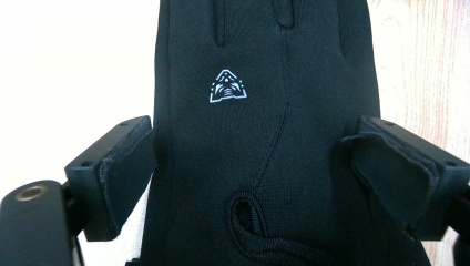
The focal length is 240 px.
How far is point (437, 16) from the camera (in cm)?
14.3
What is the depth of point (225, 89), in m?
0.10
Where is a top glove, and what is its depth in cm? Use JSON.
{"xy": [261, 111], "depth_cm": 10.0}
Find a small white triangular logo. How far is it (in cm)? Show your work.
Position in the image: (227, 87)
Endpoints: (211, 87), (241, 83)
Apparent size = sqrt((241 - 211)^2 + (87 - 83)^2) = 30 px
Physical size: about 1.3 cm
Distance from the camera = focal length * physical size / apparent size = 240 * 1.3 / 30 = 10.4 cm
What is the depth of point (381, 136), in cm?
8.1
